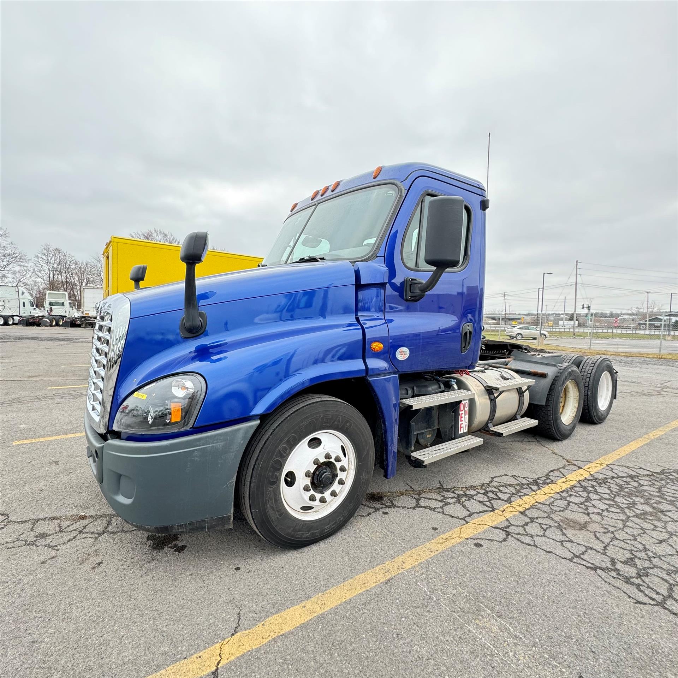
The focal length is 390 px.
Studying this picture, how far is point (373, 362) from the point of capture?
2803 mm

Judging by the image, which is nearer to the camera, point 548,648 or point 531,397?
point 548,648

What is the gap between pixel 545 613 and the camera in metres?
2.02

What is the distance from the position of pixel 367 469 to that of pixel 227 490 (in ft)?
3.26

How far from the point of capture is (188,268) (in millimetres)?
2146

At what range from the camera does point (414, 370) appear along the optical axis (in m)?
3.15

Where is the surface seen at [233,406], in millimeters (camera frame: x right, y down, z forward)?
(-596, 381, 2213)

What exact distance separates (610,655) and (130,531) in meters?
2.84

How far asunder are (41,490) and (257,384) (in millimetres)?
2537

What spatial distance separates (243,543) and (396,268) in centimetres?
222

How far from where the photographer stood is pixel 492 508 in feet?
10.3

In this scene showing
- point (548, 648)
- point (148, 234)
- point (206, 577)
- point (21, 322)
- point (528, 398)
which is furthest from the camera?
point (148, 234)

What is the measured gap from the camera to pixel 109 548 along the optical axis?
2.53m

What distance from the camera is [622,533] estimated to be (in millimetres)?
2809

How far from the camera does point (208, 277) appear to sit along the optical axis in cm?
273

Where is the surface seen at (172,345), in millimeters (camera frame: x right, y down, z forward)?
(-968, 40, 2289)

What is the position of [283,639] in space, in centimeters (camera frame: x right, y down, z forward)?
(-26, 141, 184)

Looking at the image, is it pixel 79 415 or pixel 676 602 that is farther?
pixel 79 415

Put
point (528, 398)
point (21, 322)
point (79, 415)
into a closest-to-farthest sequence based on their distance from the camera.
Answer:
point (528, 398)
point (79, 415)
point (21, 322)

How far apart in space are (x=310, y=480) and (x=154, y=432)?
1.02m

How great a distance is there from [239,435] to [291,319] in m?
0.80

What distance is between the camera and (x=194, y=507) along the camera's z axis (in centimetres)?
222
